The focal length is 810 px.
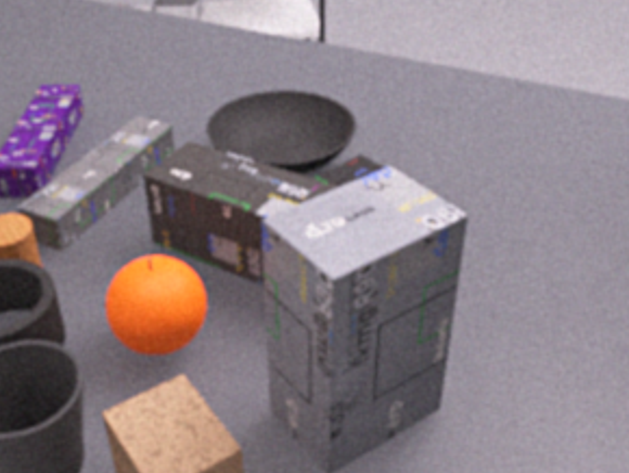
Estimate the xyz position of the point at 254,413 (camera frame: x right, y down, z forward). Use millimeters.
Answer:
(-42, 125, 572)

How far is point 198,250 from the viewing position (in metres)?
0.70

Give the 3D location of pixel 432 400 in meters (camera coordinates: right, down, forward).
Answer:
(0.080, 0.112, 0.564)

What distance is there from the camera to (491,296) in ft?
2.21

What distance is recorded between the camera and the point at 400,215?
0.48m

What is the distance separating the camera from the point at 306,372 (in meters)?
0.50

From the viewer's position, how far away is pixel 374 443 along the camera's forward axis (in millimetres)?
545

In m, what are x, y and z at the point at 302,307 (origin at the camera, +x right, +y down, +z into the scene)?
(-0.007, 0.041, 0.472)

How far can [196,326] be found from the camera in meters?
0.60

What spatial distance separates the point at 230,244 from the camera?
2.212 feet

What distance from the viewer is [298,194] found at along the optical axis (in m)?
0.66

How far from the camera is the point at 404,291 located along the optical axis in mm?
478
